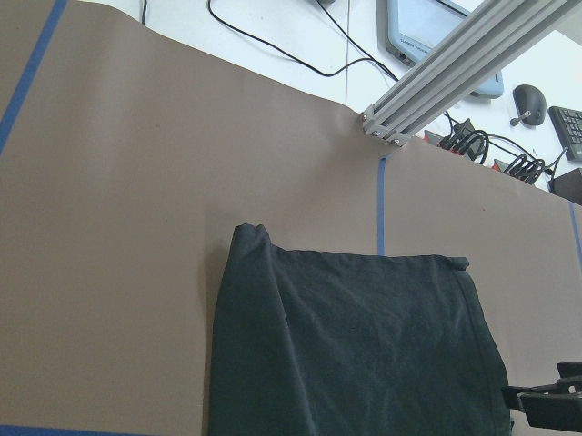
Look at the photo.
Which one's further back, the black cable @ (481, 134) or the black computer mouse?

The black computer mouse.

